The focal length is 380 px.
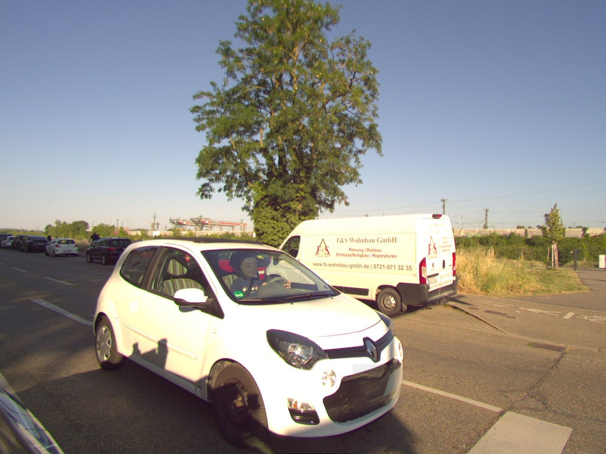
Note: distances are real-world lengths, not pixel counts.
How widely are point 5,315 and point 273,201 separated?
15735 millimetres

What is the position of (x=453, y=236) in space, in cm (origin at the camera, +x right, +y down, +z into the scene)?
(401, 24, 990)

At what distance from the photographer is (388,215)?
9.42 meters

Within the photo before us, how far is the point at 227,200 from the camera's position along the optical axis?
23097mm

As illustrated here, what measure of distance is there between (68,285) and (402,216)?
10.4 m

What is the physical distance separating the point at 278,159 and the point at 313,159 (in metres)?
2.61

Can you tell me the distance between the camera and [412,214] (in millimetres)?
9008

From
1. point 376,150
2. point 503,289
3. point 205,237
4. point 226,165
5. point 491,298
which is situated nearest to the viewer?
point 205,237

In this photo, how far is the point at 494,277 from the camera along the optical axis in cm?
1280

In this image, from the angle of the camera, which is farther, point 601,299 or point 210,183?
point 210,183

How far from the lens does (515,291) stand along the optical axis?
1297cm

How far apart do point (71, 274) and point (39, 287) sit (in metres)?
6.16

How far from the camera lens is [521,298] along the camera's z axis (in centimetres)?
1149

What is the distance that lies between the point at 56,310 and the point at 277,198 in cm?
1447

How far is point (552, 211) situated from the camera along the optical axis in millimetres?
31970

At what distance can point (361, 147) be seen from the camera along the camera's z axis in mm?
25470

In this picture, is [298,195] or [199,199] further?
[199,199]

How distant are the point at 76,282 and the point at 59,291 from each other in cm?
290

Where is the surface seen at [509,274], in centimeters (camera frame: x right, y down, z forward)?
(736, 165, 1314)

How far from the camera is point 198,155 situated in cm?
1960

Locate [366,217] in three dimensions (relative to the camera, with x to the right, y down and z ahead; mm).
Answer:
(1647, -248, 9760)

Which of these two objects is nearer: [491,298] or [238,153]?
[491,298]

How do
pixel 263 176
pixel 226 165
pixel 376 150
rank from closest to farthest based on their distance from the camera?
pixel 376 150, pixel 226 165, pixel 263 176
